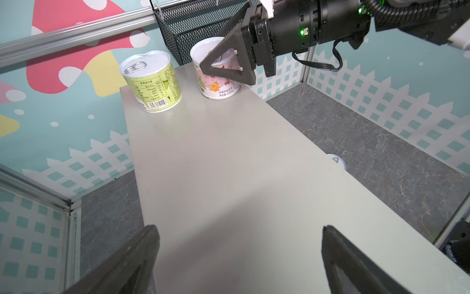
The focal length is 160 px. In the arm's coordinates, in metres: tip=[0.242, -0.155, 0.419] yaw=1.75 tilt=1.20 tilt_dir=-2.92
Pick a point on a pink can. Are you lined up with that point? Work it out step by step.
Pink can: at (218, 86)
Going straight down, the gripper lands at: (243, 257)
Gap right in the picture ≈ -0.033 m
Gap up in the picture ≈ 0.215 m
Picture right, in the arm's axes = (cos(yaw), sin(yaw)) = (cos(1.75), sin(1.75)) = (-0.178, 0.984)
Picture up, in the arm's axes = (-sin(yaw), cos(yaw)) = (-0.984, -0.178)
Move = gap right · picture right + gap up · picture up = -0.033 · (-0.178, 0.984) + 0.215 · (-0.984, -0.178) = (-0.206, -0.071) m
Target = tip + move = (0.242, -0.155) + (-0.206, -0.071) = (0.036, -0.226) m
Distance to move = √((-0.206)² + (-0.071)²) = 0.218 m
Lined up (within 0.02 m)? 0.218 ≥ 0.02, so no
